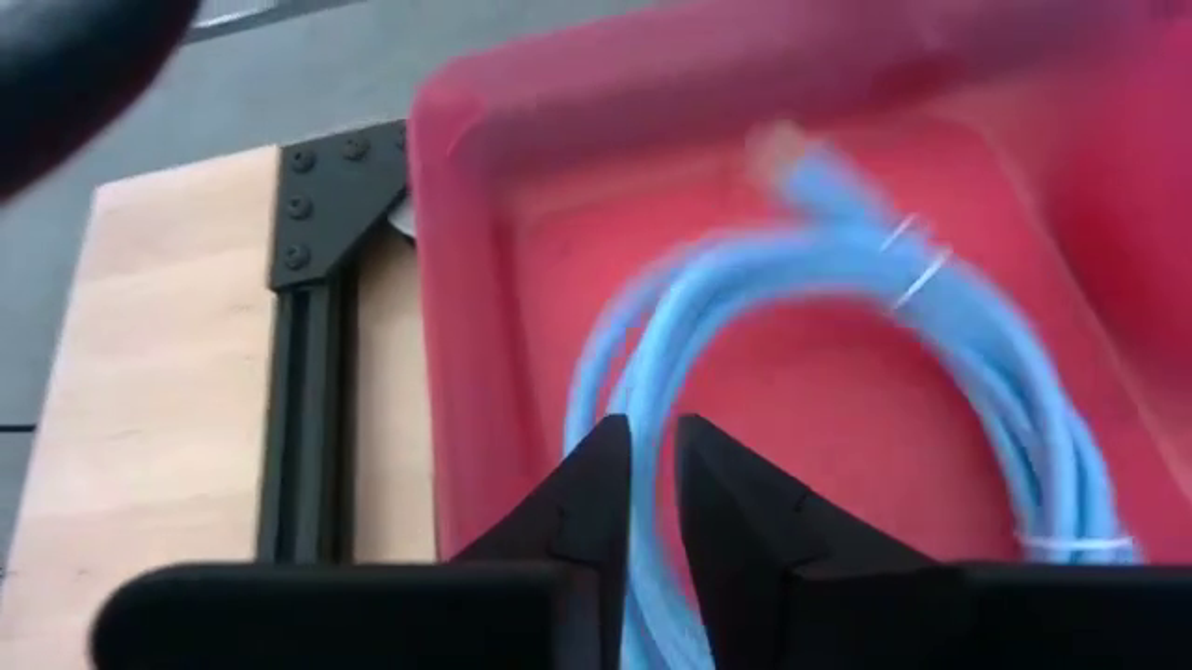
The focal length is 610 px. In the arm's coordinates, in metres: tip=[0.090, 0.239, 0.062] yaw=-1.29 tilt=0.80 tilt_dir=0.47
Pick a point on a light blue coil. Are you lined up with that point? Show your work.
Light blue coil: pixel (645, 570)
Going straight down, the gripper lands at: (683, 507)
Gap right in the image ≈ -0.006 m
Gap up in the image ≈ -0.019 m
Image right, in the arm's axes = (cos(yaw), sin(yaw)) = (cos(-1.29), sin(-1.29)) = (0.277, -0.961)
Image up, in the arm's axes = (-sin(yaw), cos(yaw)) = (0.961, 0.277)
Move = gap right × image right + gap up × image up = -0.006 × (0.277, -0.961) + (-0.019) × (0.961, 0.277) = (-0.020, 0.001) m
Target = tip + move = (0.090, 0.239) + (-0.020, 0.001) = (0.070, 0.240) m
Length of the move = √((-0.020)² + 0.001²) = 0.02002 m
Lined up (within 0.02 m)? 0.02002 ≥ 0.02, so no
